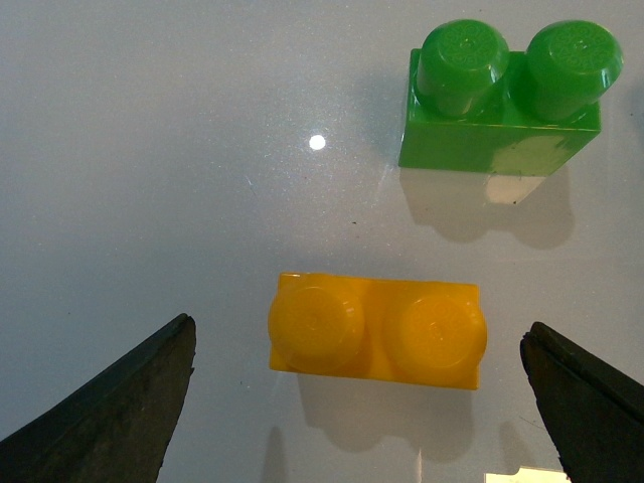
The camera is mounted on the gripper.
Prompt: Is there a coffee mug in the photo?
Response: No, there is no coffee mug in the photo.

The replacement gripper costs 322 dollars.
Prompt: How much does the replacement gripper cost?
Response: The replacement gripper costs 322 dollars.

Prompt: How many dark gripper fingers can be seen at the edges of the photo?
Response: Two

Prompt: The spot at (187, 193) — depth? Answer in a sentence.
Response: Seen from the camera, the spot at (187, 193) lies at a depth of 18.8 cm.

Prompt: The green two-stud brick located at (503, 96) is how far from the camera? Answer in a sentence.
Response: The green two-stud brick located at (503, 96) sits 13.3 cm from the camera.

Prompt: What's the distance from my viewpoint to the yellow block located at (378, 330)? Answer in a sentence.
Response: The distance from the camera to the yellow block located at (378, 330) comes out to 11.8 cm.

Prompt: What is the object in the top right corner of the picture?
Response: A green toy brick

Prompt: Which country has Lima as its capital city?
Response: Peru

